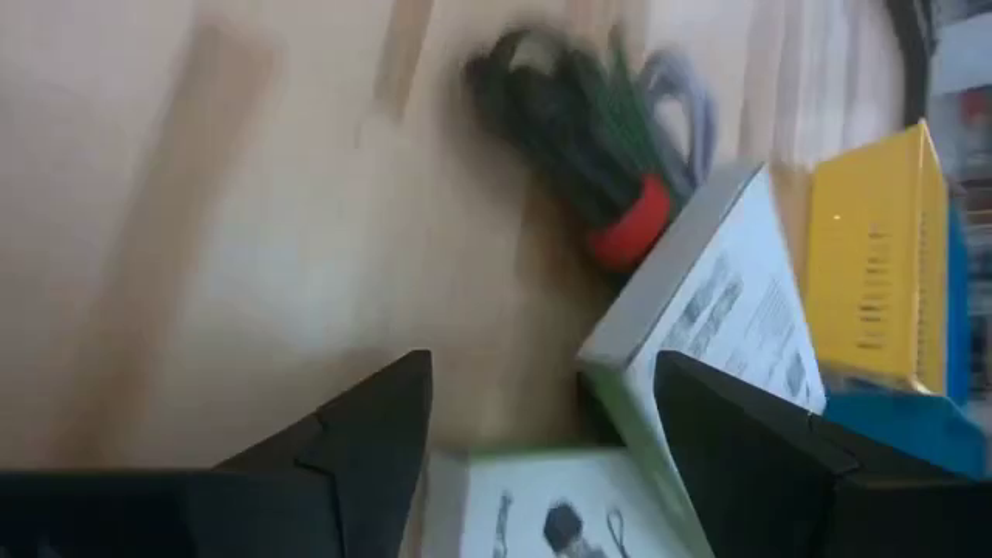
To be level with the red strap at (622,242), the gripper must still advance 1.5 inches.
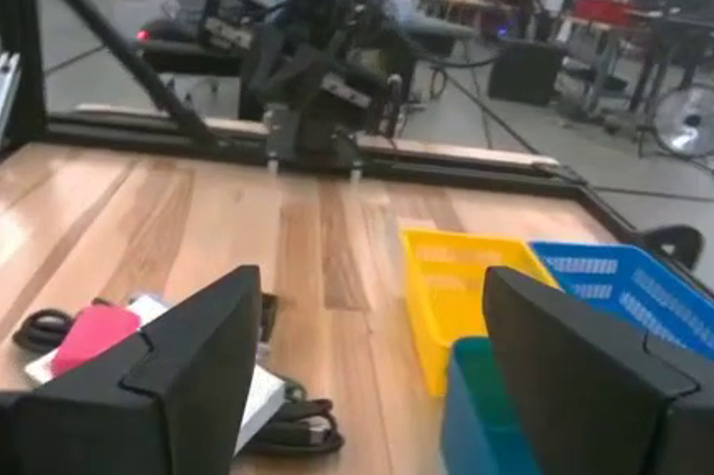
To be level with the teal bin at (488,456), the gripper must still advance 3.6 inches.
